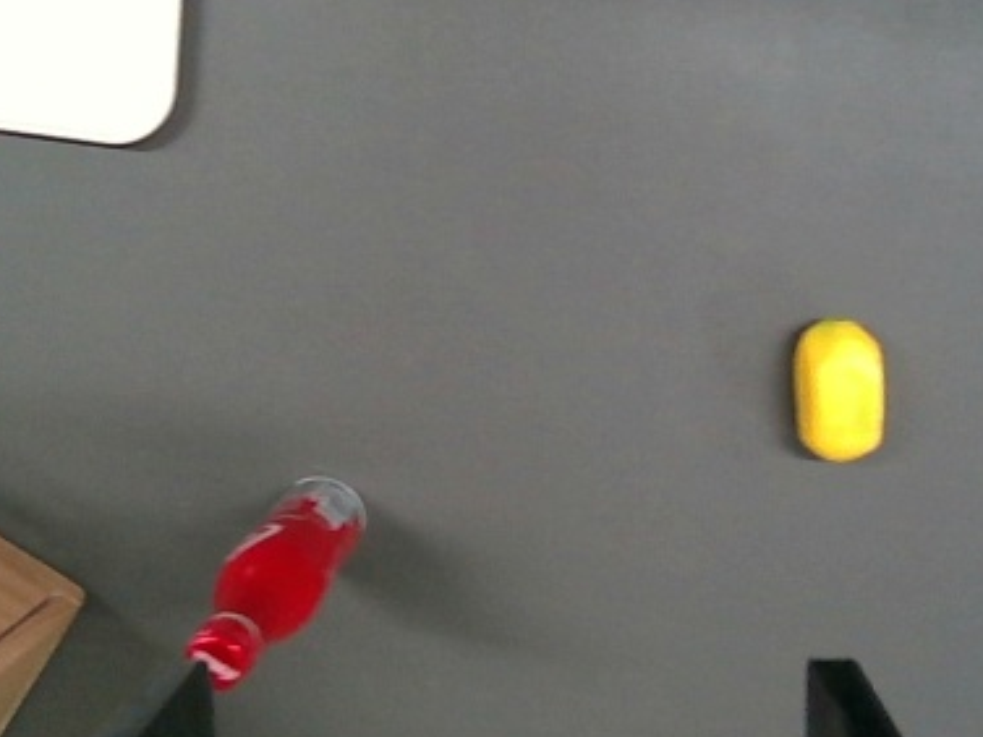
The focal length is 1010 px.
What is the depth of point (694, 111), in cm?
57.4
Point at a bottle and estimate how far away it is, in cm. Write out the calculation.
Position in the image: (278, 573)
Edge pixels: (238, 550), (311, 613)
Apparent size = sqrt((311 - 238)**2 + (613 - 550)**2) = 96 px
Actual size ~ 4.8 cm
Distance = focal length * actual size / apparent size = 1010 * 4.8 / 96 = 50.5 cm
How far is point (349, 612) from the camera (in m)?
0.63
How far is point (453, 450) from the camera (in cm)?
60.8
